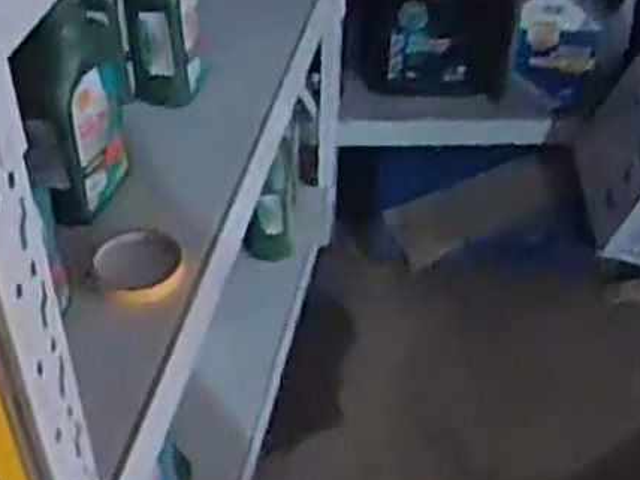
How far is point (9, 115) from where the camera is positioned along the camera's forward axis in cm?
46.9

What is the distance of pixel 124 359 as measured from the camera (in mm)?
827

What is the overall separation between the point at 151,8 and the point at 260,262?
0.512 meters

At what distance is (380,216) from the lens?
6.282 feet

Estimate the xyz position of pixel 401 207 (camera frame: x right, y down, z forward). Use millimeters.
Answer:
(158, -64, 1918)

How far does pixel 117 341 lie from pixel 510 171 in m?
1.144

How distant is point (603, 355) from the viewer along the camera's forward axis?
69.17 inches

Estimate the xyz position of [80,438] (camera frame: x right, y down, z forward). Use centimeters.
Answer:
(-15.3, 12.7, 62.3)

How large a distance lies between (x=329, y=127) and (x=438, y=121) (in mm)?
284

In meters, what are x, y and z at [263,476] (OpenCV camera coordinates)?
(-0.074, 0.312, 1.289)

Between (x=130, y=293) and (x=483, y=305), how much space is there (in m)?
1.029

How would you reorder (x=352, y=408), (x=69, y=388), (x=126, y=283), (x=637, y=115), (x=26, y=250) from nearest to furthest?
1. (x=26, y=250)
2. (x=69, y=388)
3. (x=126, y=283)
4. (x=352, y=408)
5. (x=637, y=115)

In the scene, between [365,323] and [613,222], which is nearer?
[613,222]

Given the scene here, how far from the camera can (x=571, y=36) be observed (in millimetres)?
1740

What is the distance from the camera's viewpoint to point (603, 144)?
1670mm

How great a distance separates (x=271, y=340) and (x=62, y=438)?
84.3 centimetres

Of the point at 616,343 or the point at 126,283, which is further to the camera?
the point at 616,343

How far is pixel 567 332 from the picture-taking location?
1.776 meters

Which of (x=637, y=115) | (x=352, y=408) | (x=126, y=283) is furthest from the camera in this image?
(x=637, y=115)

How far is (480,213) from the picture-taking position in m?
1.870

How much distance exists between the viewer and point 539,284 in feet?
5.901

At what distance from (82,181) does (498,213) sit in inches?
42.89

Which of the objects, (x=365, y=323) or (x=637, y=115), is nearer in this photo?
(x=637, y=115)
